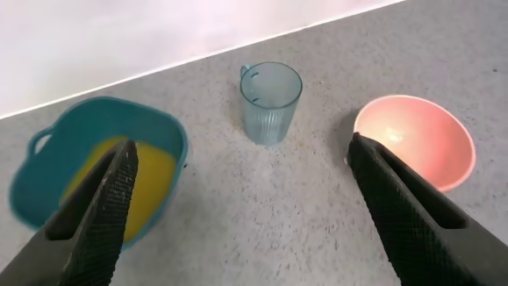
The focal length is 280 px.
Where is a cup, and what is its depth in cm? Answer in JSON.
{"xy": [271, 82], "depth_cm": 41.8}
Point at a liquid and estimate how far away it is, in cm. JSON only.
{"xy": [158, 163], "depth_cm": 46.0}
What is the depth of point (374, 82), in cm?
50.6
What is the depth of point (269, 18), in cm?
54.2
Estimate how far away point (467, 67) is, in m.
0.508
